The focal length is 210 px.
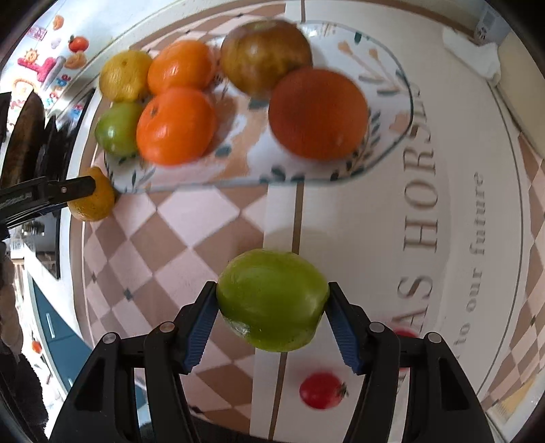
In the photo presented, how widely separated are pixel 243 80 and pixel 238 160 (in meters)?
0.056

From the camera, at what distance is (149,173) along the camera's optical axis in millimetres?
157

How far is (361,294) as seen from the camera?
0.127 meters

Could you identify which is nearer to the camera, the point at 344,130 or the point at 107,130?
the point at 344,130

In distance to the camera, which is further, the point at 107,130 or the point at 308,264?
the point at 107,130

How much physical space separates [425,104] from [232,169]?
6.62 inches

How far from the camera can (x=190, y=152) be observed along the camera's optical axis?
0.412 ft

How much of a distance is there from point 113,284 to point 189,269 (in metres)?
0.121

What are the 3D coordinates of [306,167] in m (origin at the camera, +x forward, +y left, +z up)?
(0.119, -0.021, 0.037)

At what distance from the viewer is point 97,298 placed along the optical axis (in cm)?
19.7

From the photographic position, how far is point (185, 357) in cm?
5.9

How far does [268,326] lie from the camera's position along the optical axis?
0.284 feet

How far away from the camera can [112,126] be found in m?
0.126

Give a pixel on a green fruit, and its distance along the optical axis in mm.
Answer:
(271, 300), 88 mm

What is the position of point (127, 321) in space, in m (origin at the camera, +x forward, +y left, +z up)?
(0.180, 0.162, -0.102)

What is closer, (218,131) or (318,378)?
(318,378)

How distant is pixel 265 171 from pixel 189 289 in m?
0.110

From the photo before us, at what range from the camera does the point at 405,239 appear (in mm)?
121
